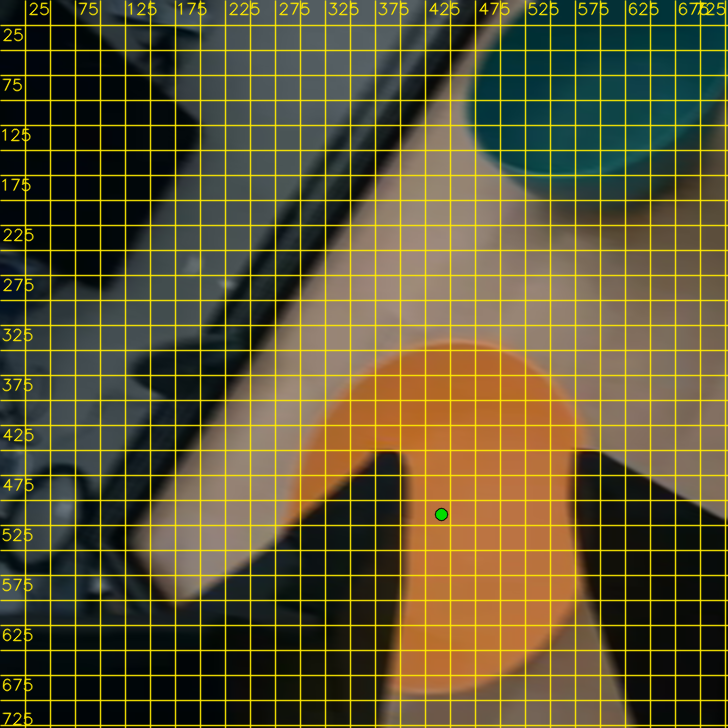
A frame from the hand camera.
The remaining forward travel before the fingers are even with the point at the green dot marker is 9 inches.
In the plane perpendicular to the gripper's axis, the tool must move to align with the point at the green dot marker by 0 inches to the left and 6 inches down.
